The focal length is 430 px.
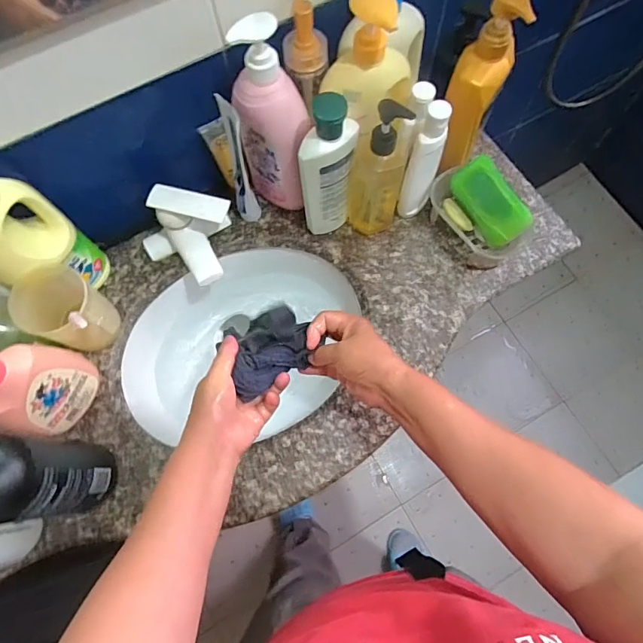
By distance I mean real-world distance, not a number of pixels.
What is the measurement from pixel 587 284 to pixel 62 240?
4.586 feet

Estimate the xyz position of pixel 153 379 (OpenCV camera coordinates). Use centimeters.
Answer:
(-26.4, 9.1, 68.2)

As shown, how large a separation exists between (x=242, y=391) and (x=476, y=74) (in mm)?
444

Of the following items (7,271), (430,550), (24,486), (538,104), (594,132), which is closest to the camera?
(24,486)

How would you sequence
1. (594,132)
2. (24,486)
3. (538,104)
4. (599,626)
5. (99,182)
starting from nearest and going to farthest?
(599,626) < (24,486) < (99,182) < (538,104) < (594,132)

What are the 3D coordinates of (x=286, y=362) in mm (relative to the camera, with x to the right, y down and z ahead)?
(-39, 46, 485)

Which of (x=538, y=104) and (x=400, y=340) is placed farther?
(x=538, y=104)

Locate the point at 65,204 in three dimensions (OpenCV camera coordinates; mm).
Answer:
(-354, -162, 602)

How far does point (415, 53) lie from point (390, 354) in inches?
16.02

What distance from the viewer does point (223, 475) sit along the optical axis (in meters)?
0.397

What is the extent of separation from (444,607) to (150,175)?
2.039 ft

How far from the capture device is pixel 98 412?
1.888 ft

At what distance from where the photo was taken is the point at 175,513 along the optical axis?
34.5 cm

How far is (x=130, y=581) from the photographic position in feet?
0.990

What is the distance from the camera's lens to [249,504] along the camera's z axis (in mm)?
535

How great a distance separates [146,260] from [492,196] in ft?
1.642

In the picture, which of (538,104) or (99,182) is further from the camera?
(538,104)

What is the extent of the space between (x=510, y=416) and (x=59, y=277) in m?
1.264

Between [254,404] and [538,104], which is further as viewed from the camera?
[538,104]

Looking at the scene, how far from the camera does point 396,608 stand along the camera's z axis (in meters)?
0.322

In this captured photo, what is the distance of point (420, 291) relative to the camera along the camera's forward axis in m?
0.621

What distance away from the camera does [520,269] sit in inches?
24.72

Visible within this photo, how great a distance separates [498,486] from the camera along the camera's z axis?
0.338 m
